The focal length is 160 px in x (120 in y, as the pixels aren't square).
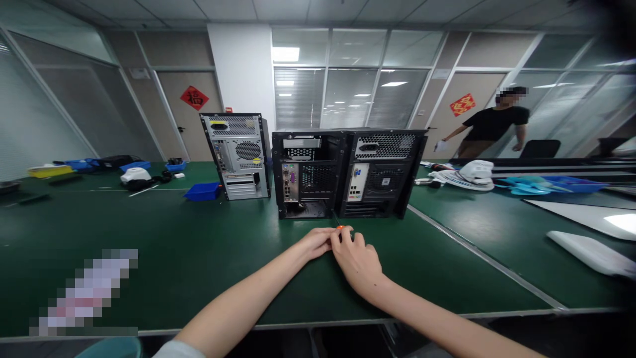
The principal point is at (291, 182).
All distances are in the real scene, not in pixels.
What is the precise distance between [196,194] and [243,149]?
1.052 ft

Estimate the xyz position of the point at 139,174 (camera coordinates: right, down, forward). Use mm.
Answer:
(-864, -62, 889)

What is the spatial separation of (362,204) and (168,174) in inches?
42.11

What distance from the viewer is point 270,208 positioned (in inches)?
24.78

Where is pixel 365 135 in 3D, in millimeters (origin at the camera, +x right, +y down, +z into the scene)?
(175, -148, 366)

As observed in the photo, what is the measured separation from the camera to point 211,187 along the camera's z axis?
2.141ft

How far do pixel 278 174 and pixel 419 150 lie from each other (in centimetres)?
36.0

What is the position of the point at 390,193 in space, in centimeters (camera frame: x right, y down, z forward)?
(29.3, 4.5, 46.1)

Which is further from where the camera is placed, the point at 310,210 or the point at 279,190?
the point at 310,210

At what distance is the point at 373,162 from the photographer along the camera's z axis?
1.343ft

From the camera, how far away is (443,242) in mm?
416

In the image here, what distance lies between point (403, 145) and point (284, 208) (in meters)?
0.393

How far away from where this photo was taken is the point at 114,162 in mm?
1121

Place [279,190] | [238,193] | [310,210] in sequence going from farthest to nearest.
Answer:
1. [238,193]
2. [310,210]
3. [279,190]

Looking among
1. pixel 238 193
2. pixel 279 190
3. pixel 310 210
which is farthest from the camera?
pixel 238 193

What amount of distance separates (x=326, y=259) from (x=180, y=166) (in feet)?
4.015

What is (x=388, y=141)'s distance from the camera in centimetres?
37.6

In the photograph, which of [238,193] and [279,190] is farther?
[238,193]

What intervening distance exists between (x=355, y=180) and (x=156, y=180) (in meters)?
1.043

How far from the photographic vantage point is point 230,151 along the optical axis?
21.18 inches

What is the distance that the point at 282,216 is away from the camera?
0.512 m

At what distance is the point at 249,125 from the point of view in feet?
1.637
